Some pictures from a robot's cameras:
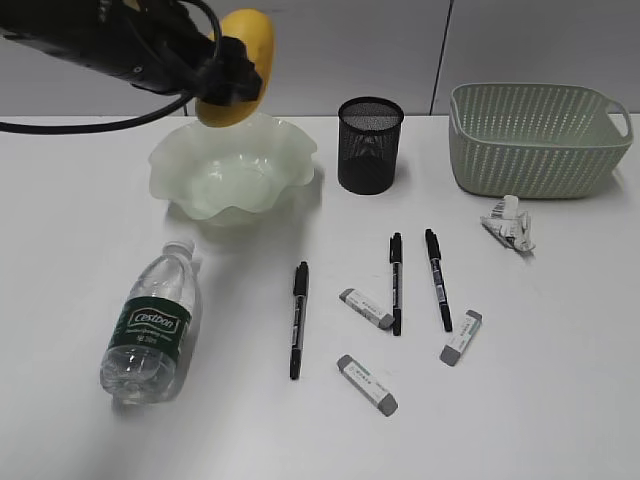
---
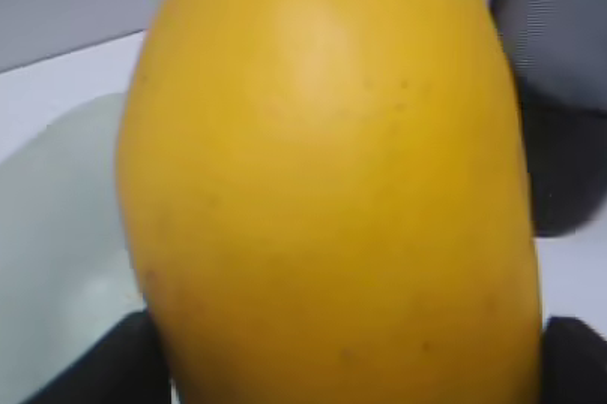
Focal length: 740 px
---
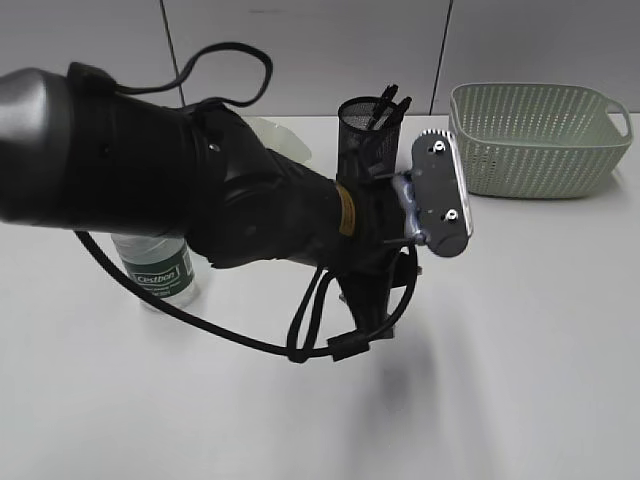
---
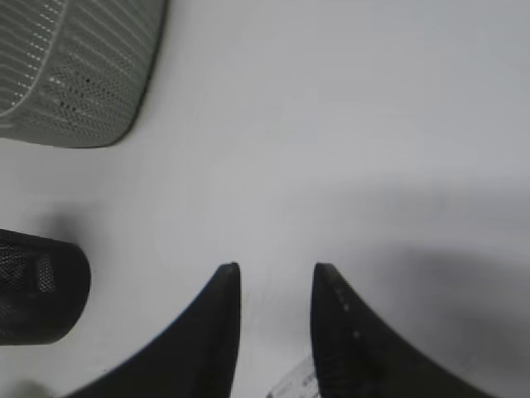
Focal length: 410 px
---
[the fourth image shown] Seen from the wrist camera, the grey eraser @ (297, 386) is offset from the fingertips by 1.4 centimetres to the right.
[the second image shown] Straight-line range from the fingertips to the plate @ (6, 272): 20.8 centimetres.
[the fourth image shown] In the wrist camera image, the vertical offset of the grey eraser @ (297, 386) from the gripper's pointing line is 9.8 centimetres down.
